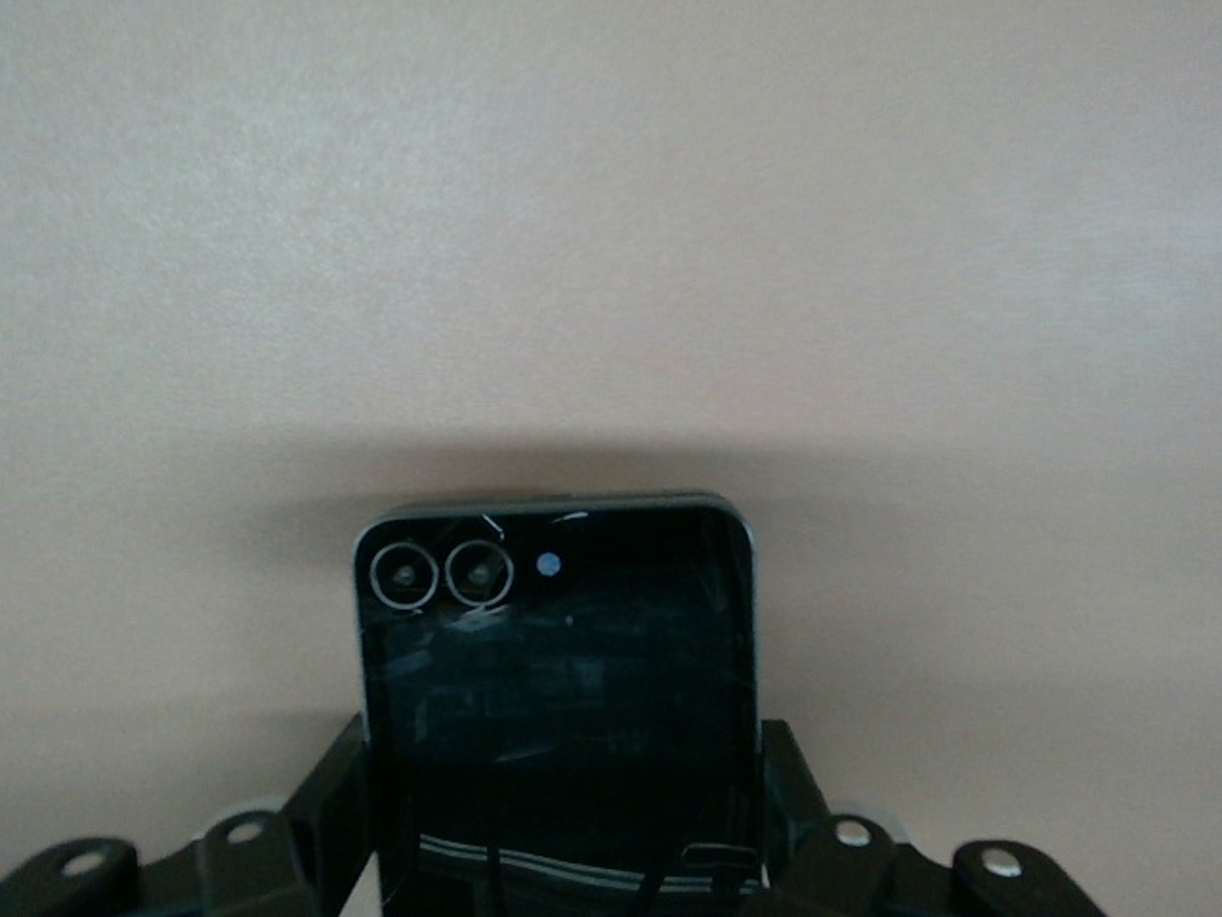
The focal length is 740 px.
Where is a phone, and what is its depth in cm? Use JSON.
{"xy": [558, 648], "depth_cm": 13.1}
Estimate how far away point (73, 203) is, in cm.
14.6
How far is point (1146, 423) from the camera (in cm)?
18.8
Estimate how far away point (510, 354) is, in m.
0.161
